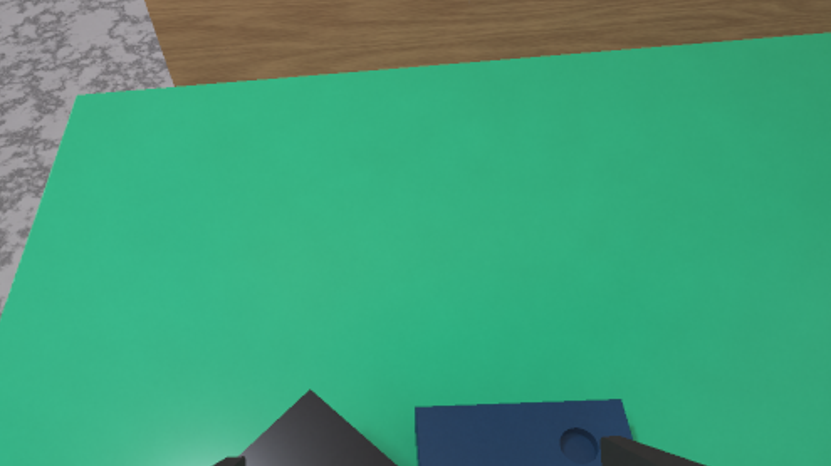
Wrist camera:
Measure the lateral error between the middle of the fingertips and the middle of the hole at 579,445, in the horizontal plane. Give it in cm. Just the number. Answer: 6
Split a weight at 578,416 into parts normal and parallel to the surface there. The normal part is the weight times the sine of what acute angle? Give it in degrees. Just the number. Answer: 90
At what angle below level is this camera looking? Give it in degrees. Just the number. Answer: 49
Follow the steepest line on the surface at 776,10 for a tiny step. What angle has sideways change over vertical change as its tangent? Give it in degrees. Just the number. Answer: 0
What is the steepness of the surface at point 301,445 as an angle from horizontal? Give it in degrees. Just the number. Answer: 0
